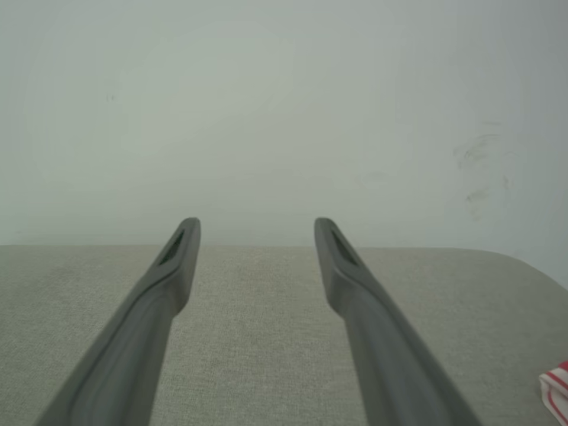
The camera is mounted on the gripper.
Of the pair pixel 539,92 and pixel 446,238, the one farther out is pixel 446,238.
Comparing pixel 490,122 with pixel 433,395, the nearer to the camera is pixel 433,395.
The image puts pixel 250,174 at a depth of 24.7 in.
Looking at pixel 48,223 and pixel 277,119, the camera sits closer to pixel 277,119.
The distance of pixel 250,174 from pixel 446,238 is about 18.0 in.
Pixel 48,223 lies at a distance from pixel 433,395 of about 35.7 in.
